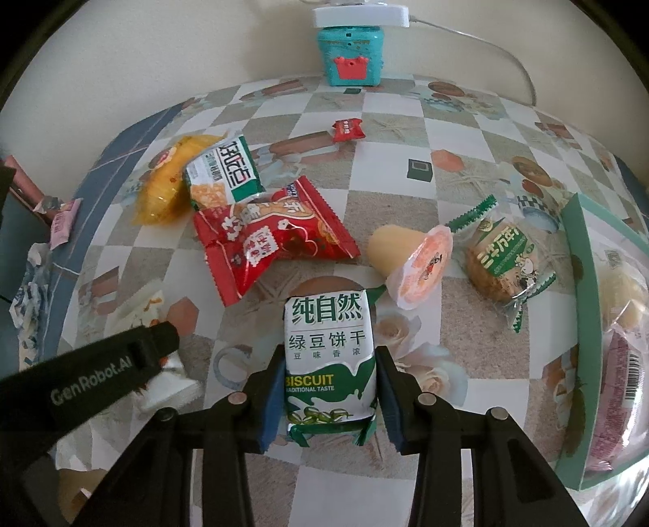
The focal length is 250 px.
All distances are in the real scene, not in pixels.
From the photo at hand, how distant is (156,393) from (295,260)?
0.406 feet

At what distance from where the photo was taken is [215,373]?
134 mm

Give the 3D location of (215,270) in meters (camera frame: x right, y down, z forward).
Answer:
(-0.062, -0.008, 0.126)

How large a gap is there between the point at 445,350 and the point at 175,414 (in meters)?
0.13

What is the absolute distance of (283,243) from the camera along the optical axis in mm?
129

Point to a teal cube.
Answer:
[351, 57]

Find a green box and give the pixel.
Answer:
(584, 308)

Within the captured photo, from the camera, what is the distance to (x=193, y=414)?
2.75 inches

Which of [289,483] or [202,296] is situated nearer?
[289,483]

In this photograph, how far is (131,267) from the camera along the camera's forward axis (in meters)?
0.18

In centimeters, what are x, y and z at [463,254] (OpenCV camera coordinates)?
(8.7, -2.0, 14.4)

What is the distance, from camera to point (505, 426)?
0.06 metres

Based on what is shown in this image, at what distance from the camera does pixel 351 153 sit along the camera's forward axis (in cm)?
19.0

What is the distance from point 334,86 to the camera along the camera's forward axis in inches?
9.97

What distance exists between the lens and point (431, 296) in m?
0.14

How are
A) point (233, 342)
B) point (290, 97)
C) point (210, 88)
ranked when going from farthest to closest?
point (210, 88)
point (290, 97)
point (233, 342)

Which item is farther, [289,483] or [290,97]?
[290,97]

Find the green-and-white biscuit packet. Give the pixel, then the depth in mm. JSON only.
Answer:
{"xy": [329, 357], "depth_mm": 102}

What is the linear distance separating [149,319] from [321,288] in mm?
116

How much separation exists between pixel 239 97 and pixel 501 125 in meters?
0.36
